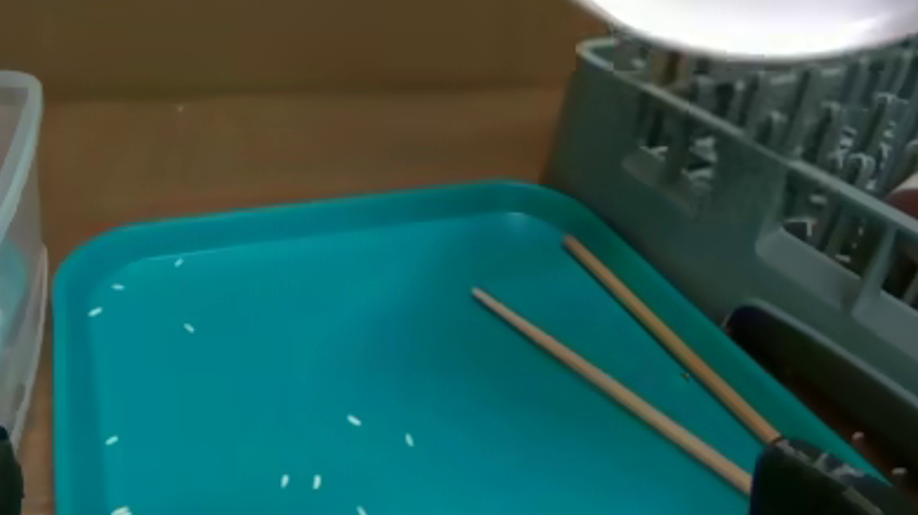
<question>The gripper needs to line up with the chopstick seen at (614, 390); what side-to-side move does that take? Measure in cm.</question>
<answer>10.2 centimeters to the right</answer>
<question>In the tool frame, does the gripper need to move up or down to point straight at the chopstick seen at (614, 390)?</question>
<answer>down</answer>
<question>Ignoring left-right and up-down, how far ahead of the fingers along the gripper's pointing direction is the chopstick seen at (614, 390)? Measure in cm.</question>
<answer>20.2 centimeters</answer>
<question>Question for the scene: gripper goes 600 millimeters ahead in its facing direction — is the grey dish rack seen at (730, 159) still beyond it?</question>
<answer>no</answer>
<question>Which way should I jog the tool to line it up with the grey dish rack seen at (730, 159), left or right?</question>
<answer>right</answer>
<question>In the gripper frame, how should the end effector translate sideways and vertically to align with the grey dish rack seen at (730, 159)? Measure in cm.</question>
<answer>16.9 centimeters to the right, 7.9 centimeters down</answer>
